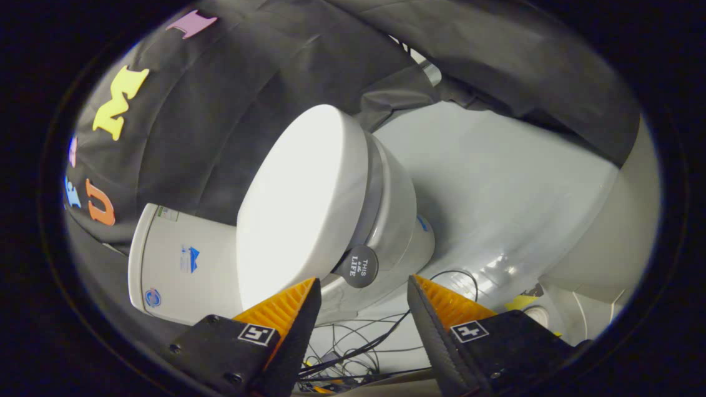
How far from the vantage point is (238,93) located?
0.675 m

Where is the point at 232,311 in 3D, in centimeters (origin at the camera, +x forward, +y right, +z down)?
(34.9, -30.5, 31.5)

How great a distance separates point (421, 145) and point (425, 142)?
0.020 metres

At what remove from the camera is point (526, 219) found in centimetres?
35.9

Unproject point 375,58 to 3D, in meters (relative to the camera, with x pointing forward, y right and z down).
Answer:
(0.697, 0.089, -0.739)

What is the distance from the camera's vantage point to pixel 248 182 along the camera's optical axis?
3.328 ft

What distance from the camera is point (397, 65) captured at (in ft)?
2.406

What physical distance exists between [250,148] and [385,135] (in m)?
0.667

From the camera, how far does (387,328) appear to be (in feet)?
1.586

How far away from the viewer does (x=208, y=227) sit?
50.1cm

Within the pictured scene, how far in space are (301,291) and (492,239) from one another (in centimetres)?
49.1

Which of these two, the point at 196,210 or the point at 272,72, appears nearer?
the point at 272,72

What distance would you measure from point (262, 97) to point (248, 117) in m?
0.124

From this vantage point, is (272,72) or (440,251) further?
(272,72)

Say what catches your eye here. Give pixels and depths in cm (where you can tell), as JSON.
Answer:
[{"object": "floor", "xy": [510, 185], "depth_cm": 42.3}, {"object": "white cistern", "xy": [178, 266]}]

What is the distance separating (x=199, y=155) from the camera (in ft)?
2.487

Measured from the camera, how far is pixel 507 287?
325mm

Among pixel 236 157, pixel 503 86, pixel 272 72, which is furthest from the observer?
pixel 236 157
